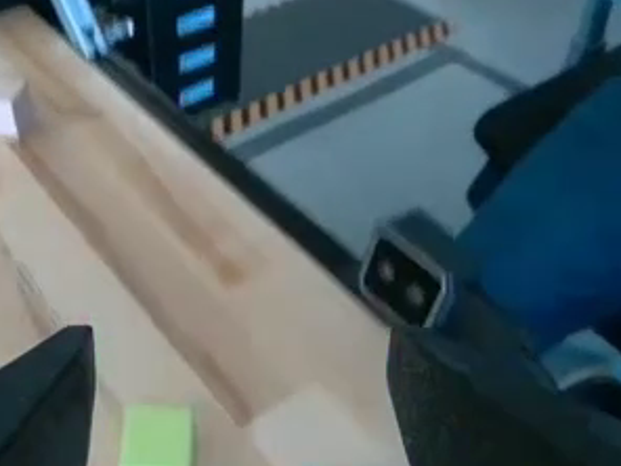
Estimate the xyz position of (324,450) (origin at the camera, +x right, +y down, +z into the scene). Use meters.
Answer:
(0.005, 0.095, 0.300)

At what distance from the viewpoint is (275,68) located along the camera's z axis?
206.9 centimetres

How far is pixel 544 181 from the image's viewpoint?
79.1 cm

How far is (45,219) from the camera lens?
0.382 meters

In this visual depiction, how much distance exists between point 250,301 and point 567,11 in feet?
8.130

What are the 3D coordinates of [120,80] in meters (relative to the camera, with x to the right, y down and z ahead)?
(-0.141, -0.113, 0.491)

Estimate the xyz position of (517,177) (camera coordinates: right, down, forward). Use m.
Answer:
(0.230, -0.063, 0.829)

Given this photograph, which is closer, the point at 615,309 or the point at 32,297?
the point at 32,297

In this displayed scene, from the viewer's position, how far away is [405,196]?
174.8 cm

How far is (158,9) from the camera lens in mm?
648

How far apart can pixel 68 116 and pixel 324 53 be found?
178.0 centimetres

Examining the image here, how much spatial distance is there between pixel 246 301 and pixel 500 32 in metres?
2.251

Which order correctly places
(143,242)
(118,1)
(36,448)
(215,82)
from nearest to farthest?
(36,448) < (143,242) < (118,1) < (215,82)

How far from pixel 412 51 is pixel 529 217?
1548 mm

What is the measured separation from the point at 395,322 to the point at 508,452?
264 mm

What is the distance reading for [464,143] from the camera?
1934mm

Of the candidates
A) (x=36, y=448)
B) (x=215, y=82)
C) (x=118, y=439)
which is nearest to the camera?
(x=36, y=448)

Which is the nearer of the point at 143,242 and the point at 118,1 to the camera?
the point at 143,242

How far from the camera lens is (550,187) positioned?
2.572 ft

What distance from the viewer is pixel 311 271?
0.375 m

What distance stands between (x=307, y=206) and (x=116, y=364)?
1.365 meters

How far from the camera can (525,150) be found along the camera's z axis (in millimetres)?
923
